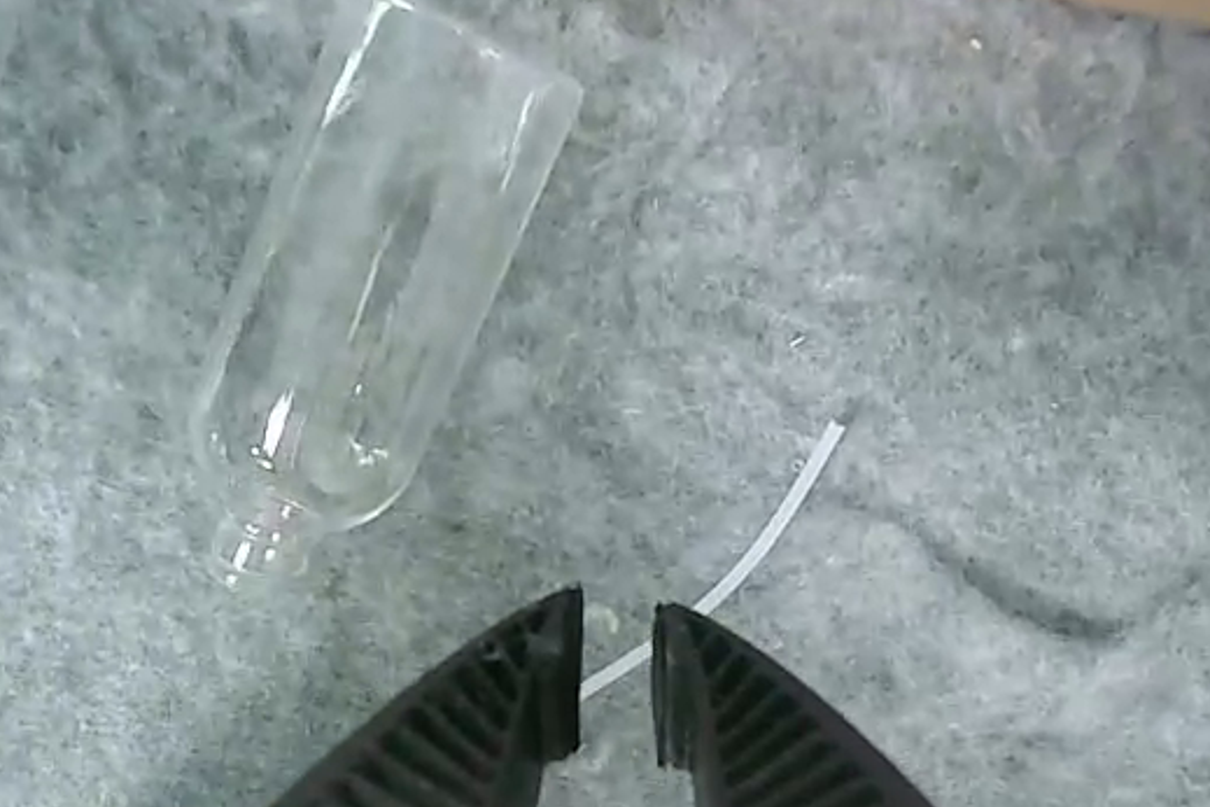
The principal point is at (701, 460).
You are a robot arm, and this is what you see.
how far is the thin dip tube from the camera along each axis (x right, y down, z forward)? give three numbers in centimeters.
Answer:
(1.1, 2.0, 21.4)
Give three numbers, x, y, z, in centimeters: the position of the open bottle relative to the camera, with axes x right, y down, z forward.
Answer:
(-6.6, -3.8, 21.4)
